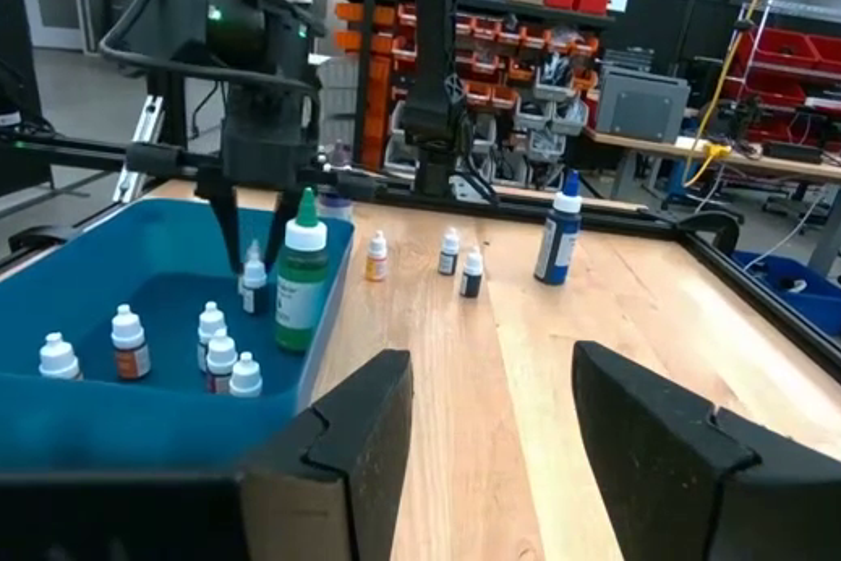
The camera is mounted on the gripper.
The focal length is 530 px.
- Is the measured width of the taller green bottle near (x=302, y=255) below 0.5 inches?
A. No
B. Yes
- A
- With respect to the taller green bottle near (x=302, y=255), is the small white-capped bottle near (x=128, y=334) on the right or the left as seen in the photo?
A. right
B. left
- B
